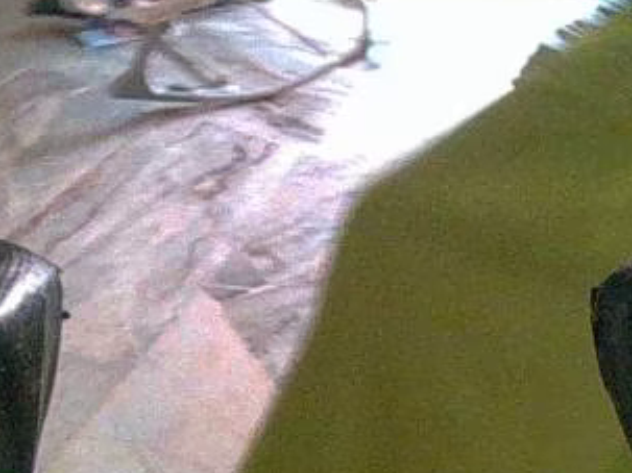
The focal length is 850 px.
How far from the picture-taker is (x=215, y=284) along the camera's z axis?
4.088 ft

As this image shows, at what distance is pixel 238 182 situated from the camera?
146.0 centimetres

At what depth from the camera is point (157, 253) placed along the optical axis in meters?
1.27

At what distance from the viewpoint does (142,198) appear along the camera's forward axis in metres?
1.37

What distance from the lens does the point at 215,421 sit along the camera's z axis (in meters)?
1.05

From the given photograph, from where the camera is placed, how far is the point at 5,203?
51.02 inches

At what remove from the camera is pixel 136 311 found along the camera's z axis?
116.7 cm

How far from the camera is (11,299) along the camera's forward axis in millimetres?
83

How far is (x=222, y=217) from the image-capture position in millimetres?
1371
